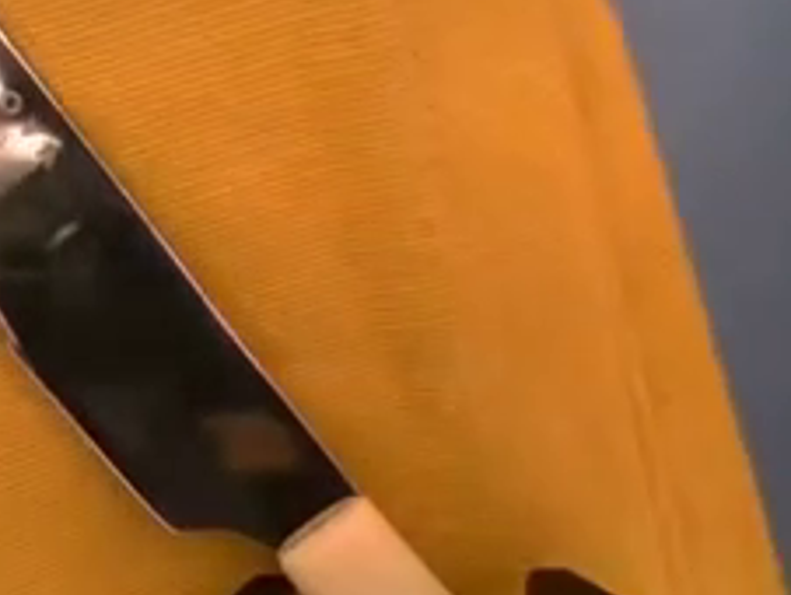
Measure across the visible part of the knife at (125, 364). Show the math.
Physical size ≈ 1.6 cm
Opposite edges: (68, 410), (205, 302)
Apparent size = √((205 - 68)² + (410 - 302)²) = 174 px
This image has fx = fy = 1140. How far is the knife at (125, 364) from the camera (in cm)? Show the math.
Depth = focal length · physical size / apparent size = 1140 · 1.6 / 174 = 10.5 cm
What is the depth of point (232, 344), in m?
0.103
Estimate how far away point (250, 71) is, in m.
0.099
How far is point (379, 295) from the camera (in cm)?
10.5
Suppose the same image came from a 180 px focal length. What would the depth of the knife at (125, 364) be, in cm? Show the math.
Depth = focal length · physical size / apparent size = 180 · 1.6 / 174 = 1.7 cm
